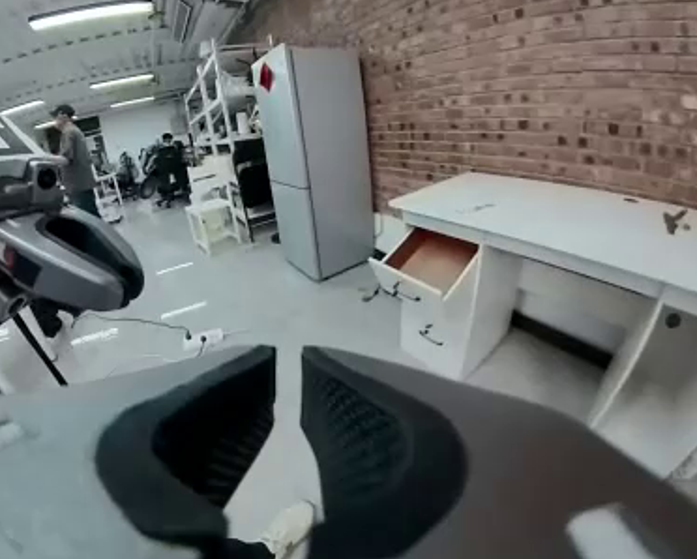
1. Which is nearer to the camera, would you say: the surface at (42,139) or the drawer at (433,257)? Reply in plain English.
Of the surface at (42,139) and the drawer at (433,257), nearest the camera position is the drawer at (433,257).
2. What's the distance from my viewpoint to the surface at (120,226)? Reply in plain English.
The depth at the surface at (120,226) is 3.40 m.
3. What's the as-the-crow-flies distance from the surface at (424,12) to the drawer at (433,257)? Reply in plain English.
Going straight from the surface at (424,12) to the drawer at (433,257) covers 1.28 m.
4. Please identify which of the surface at (529,44) and the surface at (424,12) is nearest the camera. Reply in plain English.
Looking at the surface at (529,44) and the surface at (424,12), the camera sits closer to the surface at (529,44).
5. Where along the depth axis is the surface at (72,77), counting from the camera? Reply in plain English.
Seen from the camera, the surface at (72,77) lies at a depth of 2.59 m.
